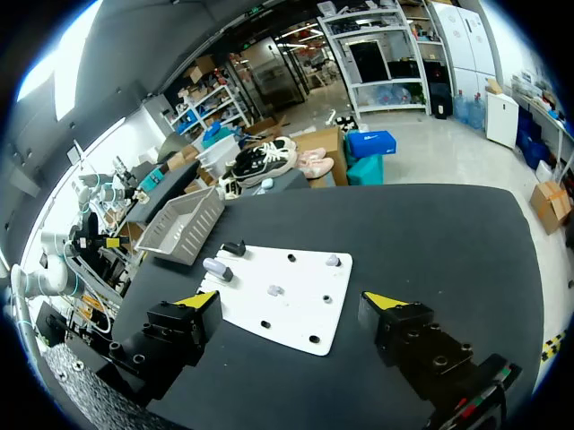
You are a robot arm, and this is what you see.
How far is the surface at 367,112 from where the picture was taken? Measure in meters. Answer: It's about 2.569 meters away.
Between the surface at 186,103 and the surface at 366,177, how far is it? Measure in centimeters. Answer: Just about 446.5 centimeters.
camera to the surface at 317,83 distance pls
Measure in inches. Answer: About 173.4 inches from the camera.
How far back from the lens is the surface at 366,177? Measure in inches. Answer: It's about 44.1 inches away.
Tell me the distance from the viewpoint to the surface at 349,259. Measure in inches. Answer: About 11.0 inches from the camera.
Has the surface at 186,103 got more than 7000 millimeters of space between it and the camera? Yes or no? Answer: No
